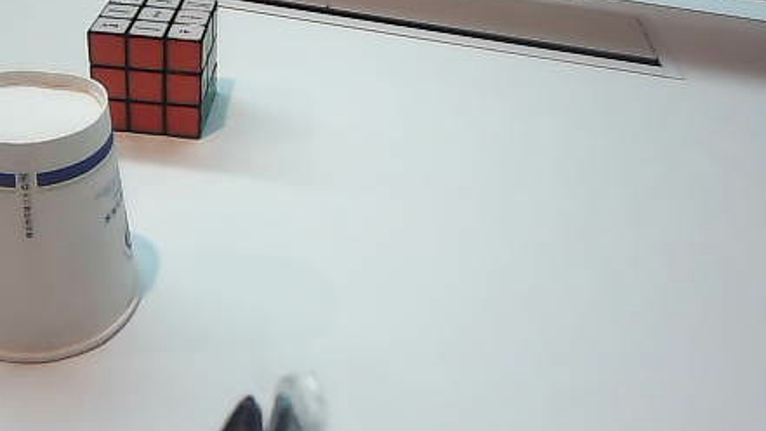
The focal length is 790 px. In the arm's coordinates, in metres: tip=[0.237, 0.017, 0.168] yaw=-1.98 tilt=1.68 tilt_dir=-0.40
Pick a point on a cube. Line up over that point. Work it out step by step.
Cube: at (153, 63)
Spot straight below the gripper: below the picture
Offset right in the picture: about -0.085 m
Offset up in the picture: about 0.299 m
Picture right, in the arm's axes = (cos(yaw), sin(yaw)) = (cos(-1.98), sin(-1.98)) = (-0.398, -0.917)
Picture up, in the arm's axes = (-sin(yaw), cos(yaw)) = (0.917, -0.398)
Move = offset right * picture right + offset up * picture up = -0.085 * (-0.398, -0.917) + 0.299 * (0.917, -0.398) = (0.308, -0.041) m
New position = tip + move = (0.237, 0.017) + (0.308, -0.041) = (0.545, -0.024) m
Length of the move = sqrt(0.308^2 + (-0.041)^2) = 0.311 m
Already lined up (within 0.02 m)? 0.311 >= 0.02, so no
